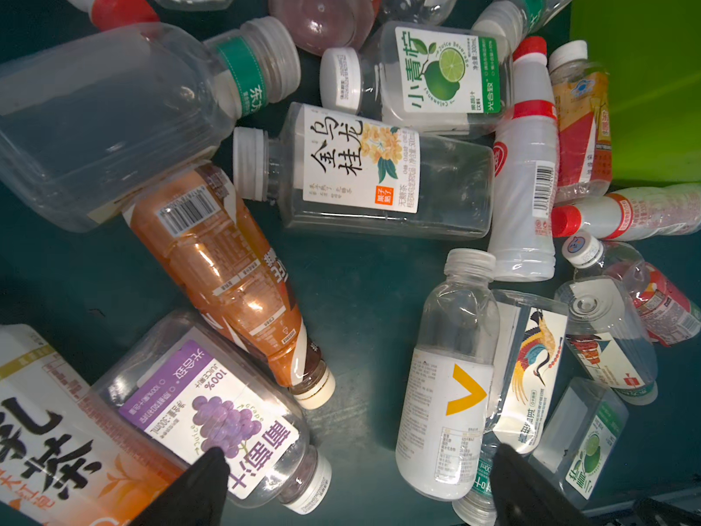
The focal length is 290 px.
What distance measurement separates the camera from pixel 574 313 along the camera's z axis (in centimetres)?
28.8

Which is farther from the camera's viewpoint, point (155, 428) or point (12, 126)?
point (155, 428)

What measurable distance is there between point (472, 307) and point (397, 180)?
110 mm

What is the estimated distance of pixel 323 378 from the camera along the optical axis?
20.8cm

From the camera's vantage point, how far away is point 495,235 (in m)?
0.253

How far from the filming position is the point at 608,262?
0.295 m

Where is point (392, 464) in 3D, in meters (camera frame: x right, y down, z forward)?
(0.039, 0.177, 0.265)

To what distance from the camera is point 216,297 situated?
16.2cm

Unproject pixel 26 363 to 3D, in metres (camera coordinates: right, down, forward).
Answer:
(-0.161, 0.047, 0.148)

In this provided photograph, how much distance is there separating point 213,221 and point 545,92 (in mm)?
277

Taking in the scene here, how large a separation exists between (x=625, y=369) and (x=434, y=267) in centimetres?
22.6

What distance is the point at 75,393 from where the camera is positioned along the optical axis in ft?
0.522

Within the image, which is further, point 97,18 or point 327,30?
point 327,30

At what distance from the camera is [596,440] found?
1.002 feet

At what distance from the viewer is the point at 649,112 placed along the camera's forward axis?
254mm

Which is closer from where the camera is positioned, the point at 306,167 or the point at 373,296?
the point at 306,167

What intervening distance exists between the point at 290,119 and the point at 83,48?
94mm

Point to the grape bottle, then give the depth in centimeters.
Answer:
(216, 410), 17.8 centimeters
